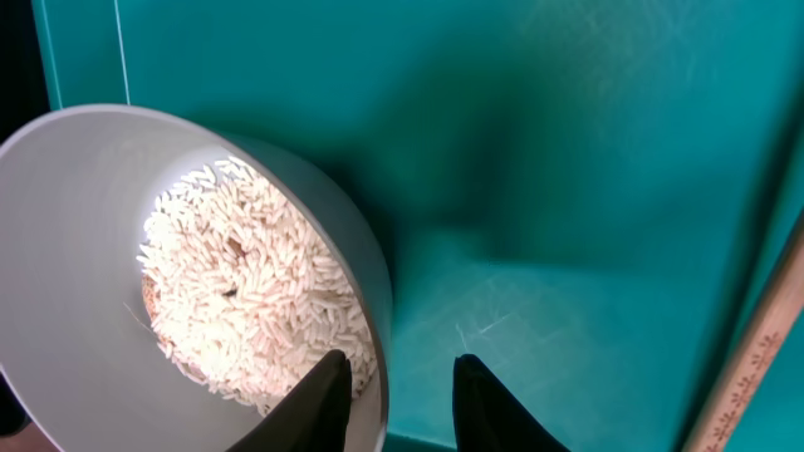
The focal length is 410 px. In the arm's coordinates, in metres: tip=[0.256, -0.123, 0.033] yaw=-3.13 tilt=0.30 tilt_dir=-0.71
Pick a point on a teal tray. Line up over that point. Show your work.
Teal tray: at (543, 133)
Spot straight below the gripper: (427, 304)
Gap right in the image ≈ 0.031 m
Gap up in the image ≈ 0.054 m
Image right, in the arm's axes = (cos(yaw), sin(yaw)) = (cos(-3.13), sin(-3.13)) = (-1.000, -0.012)
Image up, in the arm's axes = (-sin(yaw), cos(yaw)) = (0.012, -1.000)
Move = gap right × image right + gap up × image up = 0.031 × (-1.000, -0.012) + 0.054 × (0.012, -1.000) = (-0.030, -0.054) m
New position = tip + move = (0.256, -0.123) + (-0.030, -0.054) = (0.226, -0.177) m
Length of the move = √((-0.030)² + (-0.054)²) = 0.062 m
Lined up before moving (within 0.02 m)? 0.062 ≥ 0.02, so no
